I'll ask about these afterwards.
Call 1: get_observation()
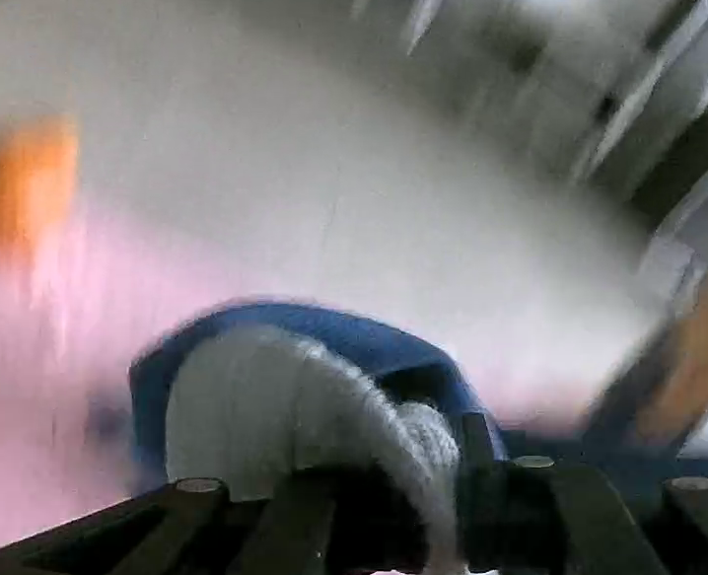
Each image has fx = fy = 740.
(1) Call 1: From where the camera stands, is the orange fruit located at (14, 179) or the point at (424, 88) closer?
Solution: orange fruit located at (14, 179)
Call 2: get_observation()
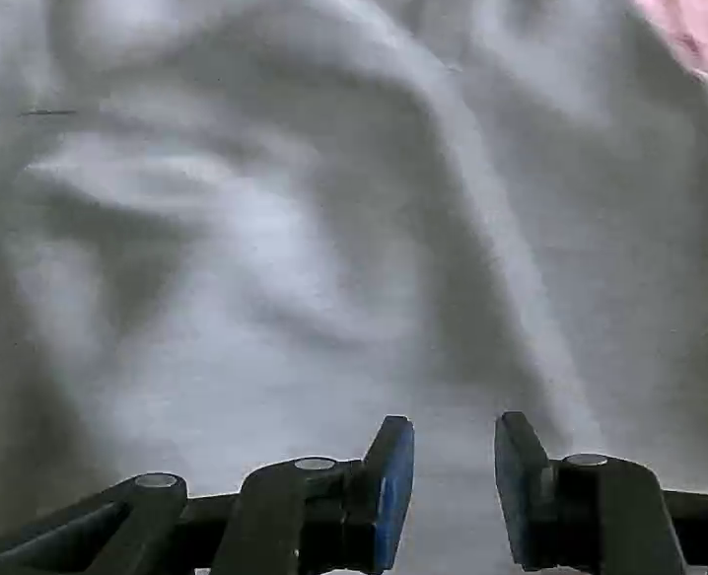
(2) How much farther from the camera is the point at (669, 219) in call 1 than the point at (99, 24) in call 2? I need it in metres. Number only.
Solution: 1.96
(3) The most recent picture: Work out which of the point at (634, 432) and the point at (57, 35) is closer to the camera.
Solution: point at (634, 432)
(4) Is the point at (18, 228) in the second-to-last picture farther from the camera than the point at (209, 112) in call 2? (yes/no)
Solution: Yes.
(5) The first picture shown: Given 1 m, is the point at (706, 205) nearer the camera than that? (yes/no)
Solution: No.
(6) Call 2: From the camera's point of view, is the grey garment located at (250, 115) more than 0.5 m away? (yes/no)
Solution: No.
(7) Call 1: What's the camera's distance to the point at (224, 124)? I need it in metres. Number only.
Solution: 1.61
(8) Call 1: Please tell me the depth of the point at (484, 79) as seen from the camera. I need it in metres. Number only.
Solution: 2.28
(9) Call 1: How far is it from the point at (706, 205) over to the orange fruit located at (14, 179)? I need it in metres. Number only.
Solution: 2.25
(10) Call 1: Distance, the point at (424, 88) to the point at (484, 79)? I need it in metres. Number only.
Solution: 0.21
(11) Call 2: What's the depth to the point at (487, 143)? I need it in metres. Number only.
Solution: 0.28
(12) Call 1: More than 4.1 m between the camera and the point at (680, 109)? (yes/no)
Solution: No.
